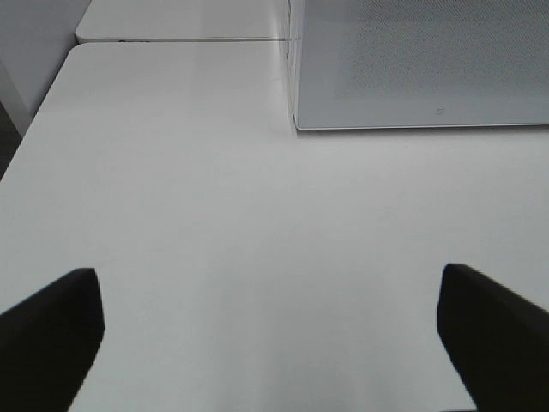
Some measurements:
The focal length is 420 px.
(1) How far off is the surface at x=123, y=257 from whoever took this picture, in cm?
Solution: Its depth is about 41.3 centimeters.
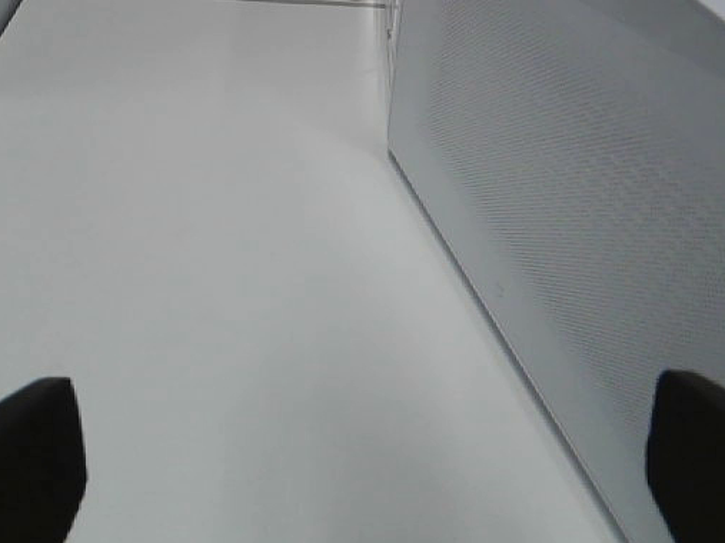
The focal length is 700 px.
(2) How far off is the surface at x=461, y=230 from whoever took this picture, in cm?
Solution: Its depth is about 45.3 centimeters.
